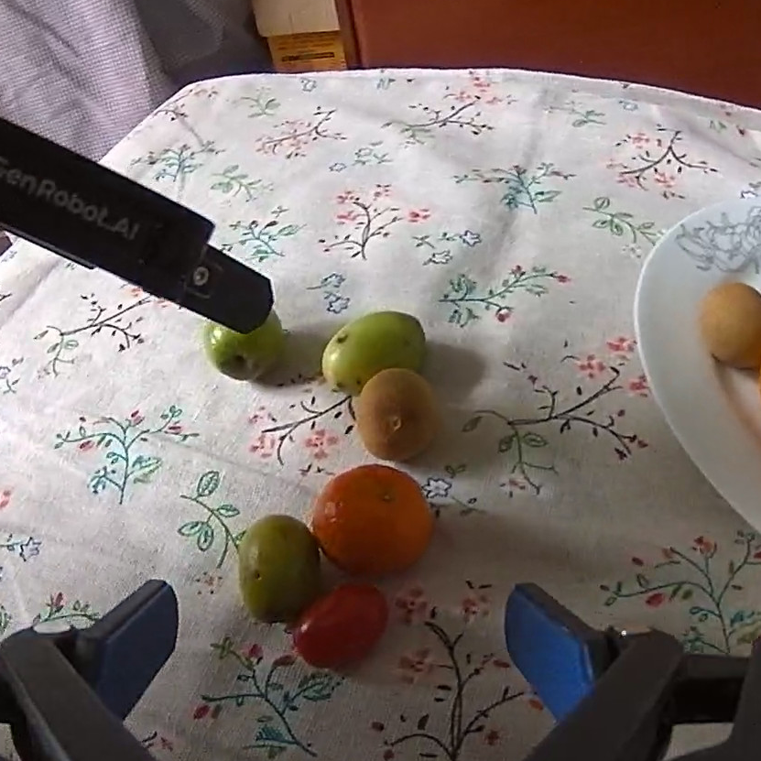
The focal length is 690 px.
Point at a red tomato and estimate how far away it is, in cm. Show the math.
Position in the image: (340, 625)
Endpoints: (307, 663), (380, 590)
Size in pixels = sqrt((380 - 307)^2 + (663 - 590)^2) = 103 px
Actual size: about 2.8 cm
Depth = focal length * actual size / size in pixels = 690 * 2.8 / 103 = 18.8 cm
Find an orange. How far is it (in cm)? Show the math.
Position in the image: (373, 518)
Endpoints: (320, 550), (424, 495)
Size in pixels = sqrt((424 - 320)^2 + (550 - 495)^2) = 118 px
Actual size: about 3.3 cm
Depth = focal length * actual size / size in pixels = 690 * 3.3 / 118 = 19.3 cm
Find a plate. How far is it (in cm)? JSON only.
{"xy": [759, 247], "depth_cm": 24.6}
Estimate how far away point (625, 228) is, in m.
0.280
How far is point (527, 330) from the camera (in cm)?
25.0
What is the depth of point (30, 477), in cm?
24.6
